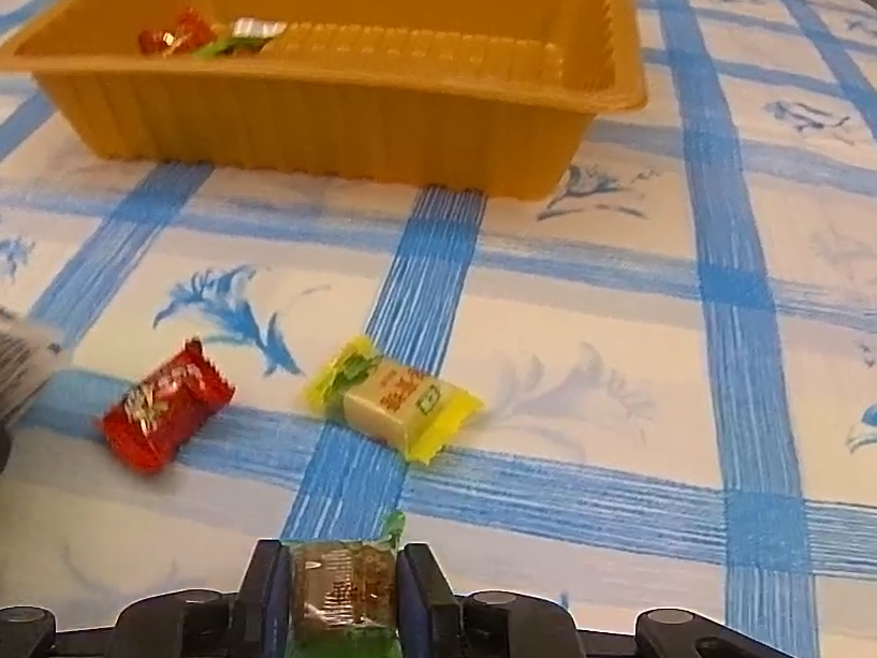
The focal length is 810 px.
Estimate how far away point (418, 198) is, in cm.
31.8
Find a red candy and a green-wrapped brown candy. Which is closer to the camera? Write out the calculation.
Red candy: at (163, 420), depth ≈ 21.8 cm
Green-wrapped brown candy: at (340, 594), depth ≈ 13.0 cm
Depths: 13.0 < 21.8
Answer: green-wrapped brown candy
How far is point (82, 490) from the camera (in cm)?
21.8
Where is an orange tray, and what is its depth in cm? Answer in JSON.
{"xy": [344, 131], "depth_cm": 30.5}
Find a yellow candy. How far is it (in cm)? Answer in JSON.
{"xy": [393, 401], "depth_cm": 22.2}
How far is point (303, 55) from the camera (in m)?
0.420
